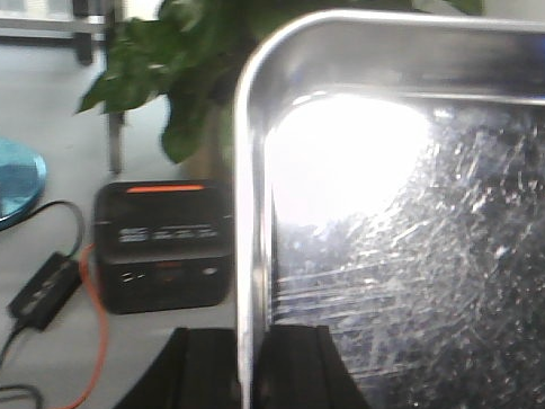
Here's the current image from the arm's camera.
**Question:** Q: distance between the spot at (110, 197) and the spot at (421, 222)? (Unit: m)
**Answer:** 1.134 metres

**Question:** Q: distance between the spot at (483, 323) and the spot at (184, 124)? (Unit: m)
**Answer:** 0.838 metres

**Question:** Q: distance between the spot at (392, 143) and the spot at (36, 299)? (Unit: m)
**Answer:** 1.220 metres

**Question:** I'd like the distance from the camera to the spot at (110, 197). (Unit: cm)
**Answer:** 125.0 centimetres

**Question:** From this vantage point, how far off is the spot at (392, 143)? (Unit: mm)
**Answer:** 203 millimetres

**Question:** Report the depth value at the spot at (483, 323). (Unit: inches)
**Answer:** 7.6 inches

